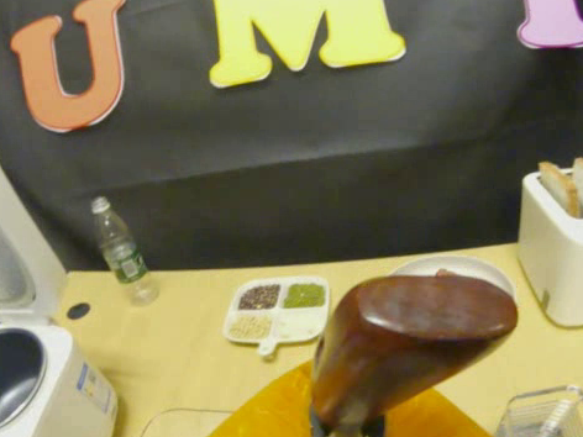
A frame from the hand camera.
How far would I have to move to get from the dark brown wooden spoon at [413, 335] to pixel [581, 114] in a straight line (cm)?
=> 85.1 centimetres
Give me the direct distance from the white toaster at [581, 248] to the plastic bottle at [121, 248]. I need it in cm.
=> 69.9 centimetres
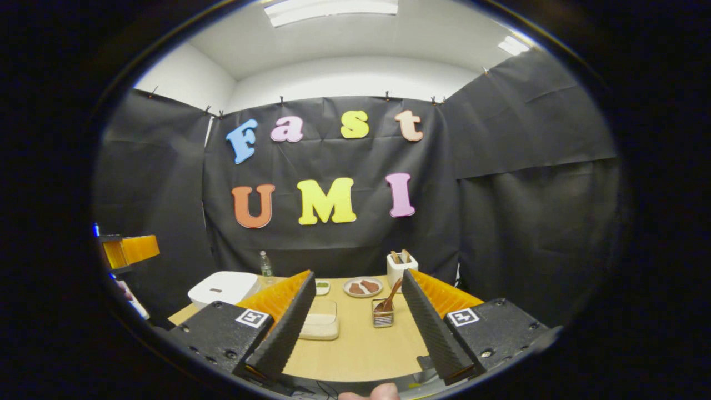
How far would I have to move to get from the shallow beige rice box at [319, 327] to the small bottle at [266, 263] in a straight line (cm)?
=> 58.5 centimetres
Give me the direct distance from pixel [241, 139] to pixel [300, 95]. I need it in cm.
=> 62.9 centimetres
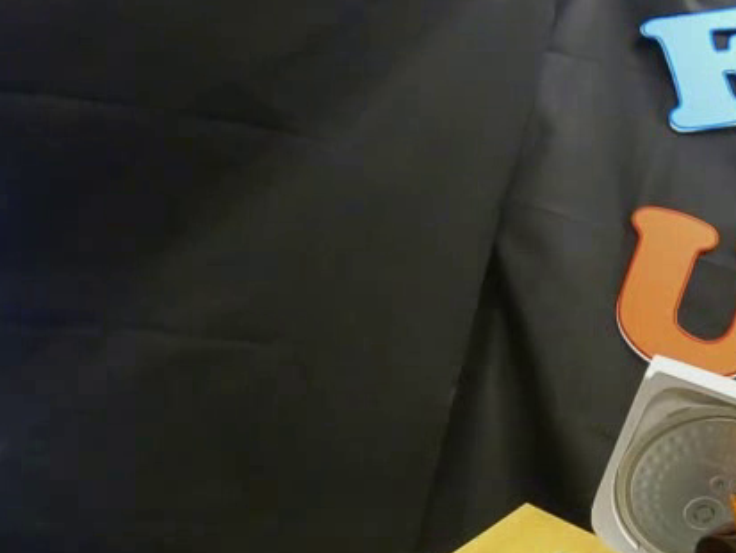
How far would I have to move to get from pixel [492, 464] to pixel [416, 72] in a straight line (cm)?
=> 76.7 centimetres
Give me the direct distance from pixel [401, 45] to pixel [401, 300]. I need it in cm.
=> 44.9 centimetres
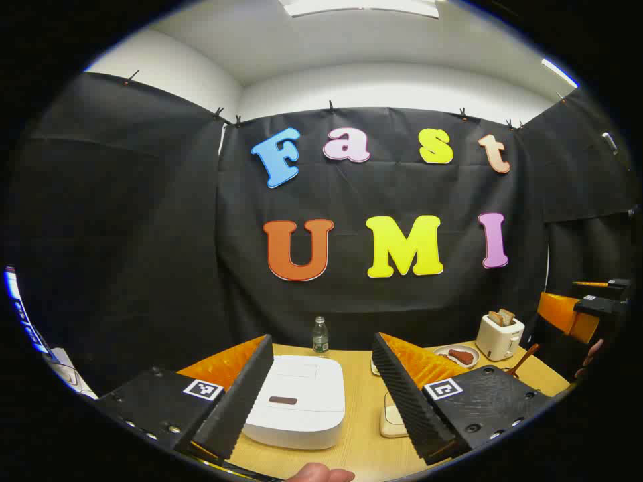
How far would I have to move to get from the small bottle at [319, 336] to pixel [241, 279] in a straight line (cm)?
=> 45.6 centimetres
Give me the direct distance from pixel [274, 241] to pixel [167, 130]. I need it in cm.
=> 78.3 centimetres
